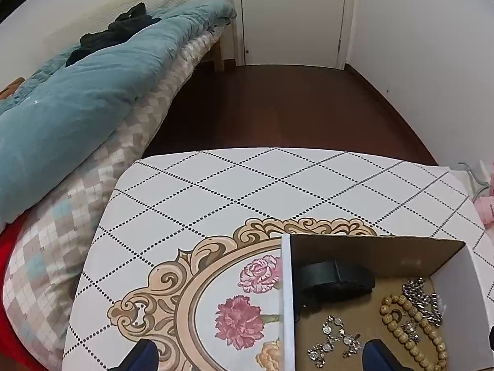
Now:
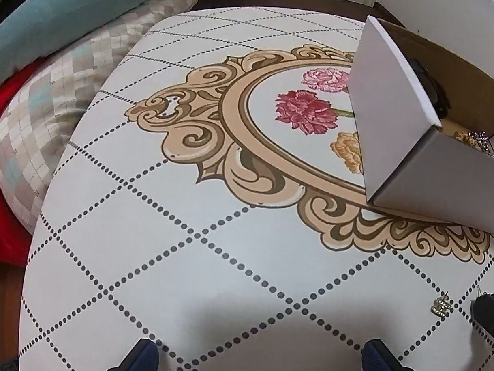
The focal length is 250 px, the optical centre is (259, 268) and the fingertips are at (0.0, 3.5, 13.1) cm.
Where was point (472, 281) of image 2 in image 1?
out of view
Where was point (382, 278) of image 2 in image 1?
out of view
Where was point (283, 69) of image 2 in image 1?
[225, 267]
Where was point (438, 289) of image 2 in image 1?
out of view
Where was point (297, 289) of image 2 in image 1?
out of view
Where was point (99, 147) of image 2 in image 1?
[95, 344]
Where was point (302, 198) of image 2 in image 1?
out of view
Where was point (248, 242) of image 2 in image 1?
out of view
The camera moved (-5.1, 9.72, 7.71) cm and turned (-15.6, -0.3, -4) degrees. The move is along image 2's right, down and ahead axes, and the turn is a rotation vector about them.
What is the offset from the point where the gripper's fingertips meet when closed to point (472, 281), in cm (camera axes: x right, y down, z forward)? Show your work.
Match in image 1: out of view, so can't triangulate
Estimated depth ≈ 12.5 cm
Right of the camera ≈ 14.8 cm
Down from the camera ≈ 0.9 cm
Offset = (right, down, depth) - fingertips = (14.8, 0.9, 12.5) - (0.0, 3.5, 13.1) = (14.8, -2.6, -0.6) cm
Between the fingers? no
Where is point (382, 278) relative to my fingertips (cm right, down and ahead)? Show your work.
Match in image 1: out of view, so can't triangulate
Estimated depth ≈ 12.6 cm
Right of the camera ≈ 6.8 cm
Down from the camera ≈ 0.6 cm
Offset = (right, down, depth) - fingertips = (6.8, 0.6, 12.6) - (0.0, 3.5, 13.1) = (6.8, -2.9, -0.5) cm
Between the fingers? no
